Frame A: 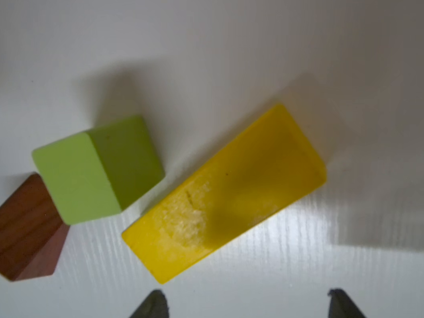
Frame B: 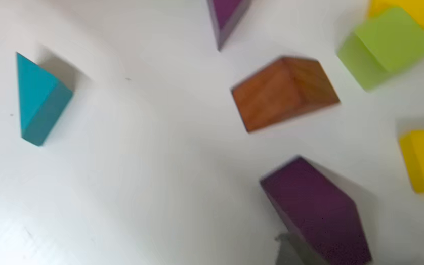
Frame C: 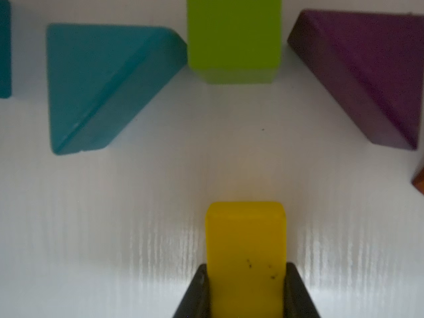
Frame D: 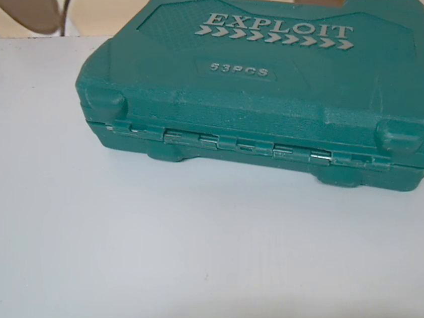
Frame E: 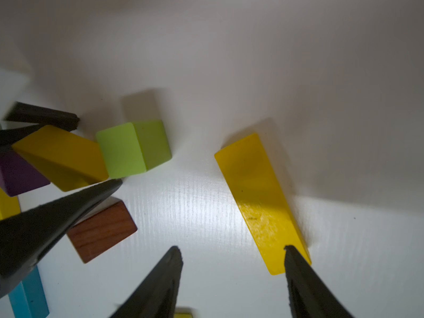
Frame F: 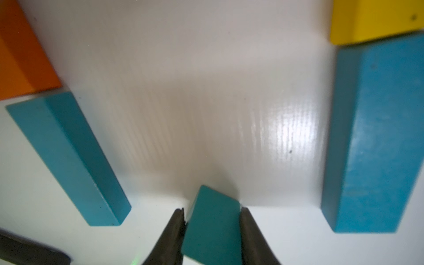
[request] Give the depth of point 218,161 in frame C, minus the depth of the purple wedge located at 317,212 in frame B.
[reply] -8.8 centimetres
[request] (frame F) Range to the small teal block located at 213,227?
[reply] 8.0 centimetres
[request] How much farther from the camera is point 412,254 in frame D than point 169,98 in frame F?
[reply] 10.1 centimetres
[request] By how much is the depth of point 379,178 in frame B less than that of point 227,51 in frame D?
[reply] 3.5 centimetres
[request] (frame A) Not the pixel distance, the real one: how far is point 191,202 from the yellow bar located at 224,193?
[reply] 1.4 centimetres
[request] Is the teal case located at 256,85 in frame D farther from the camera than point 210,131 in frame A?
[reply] Yes
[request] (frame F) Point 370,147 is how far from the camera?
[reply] 6.3 centimetres
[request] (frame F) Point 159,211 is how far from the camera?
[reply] 11.8 centimetres
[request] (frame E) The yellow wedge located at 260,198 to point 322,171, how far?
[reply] 4.7 centimetres
